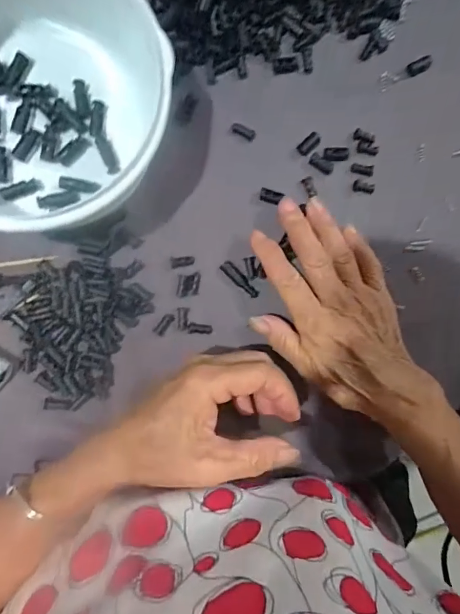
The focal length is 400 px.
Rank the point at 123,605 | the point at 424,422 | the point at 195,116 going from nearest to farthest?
the point at 123,605 < the point at 424,422 < the point at 195,116

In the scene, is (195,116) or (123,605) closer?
(123,605)

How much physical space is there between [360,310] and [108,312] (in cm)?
18.1

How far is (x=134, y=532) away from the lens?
0.777ft

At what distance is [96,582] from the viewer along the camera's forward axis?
209 mm

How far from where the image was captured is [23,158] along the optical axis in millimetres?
281

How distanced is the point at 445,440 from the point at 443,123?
248 mm

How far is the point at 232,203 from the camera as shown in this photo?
1.001ft

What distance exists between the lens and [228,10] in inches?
11.19

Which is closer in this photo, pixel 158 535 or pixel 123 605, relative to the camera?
pixel 123 605

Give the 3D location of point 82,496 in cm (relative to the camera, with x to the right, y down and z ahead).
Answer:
(-8.7, 11.2, 23.8)

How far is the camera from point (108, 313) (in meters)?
0.290

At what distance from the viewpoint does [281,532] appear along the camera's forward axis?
0.226 meters

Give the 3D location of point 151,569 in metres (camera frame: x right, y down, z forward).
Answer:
(-0.041, 0.138, 0.212)

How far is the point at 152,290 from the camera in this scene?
29.6 cm

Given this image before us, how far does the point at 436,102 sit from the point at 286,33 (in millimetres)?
132

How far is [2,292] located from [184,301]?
0.419ft

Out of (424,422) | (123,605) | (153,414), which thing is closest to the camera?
(123,605)

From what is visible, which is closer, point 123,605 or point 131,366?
point 123,605

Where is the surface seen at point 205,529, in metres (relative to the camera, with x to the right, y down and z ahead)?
(-0.015, 0.132, 0.239)

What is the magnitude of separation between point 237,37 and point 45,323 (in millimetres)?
249

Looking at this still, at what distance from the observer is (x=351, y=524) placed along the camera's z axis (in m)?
0.250

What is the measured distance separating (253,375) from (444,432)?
0.141 meters
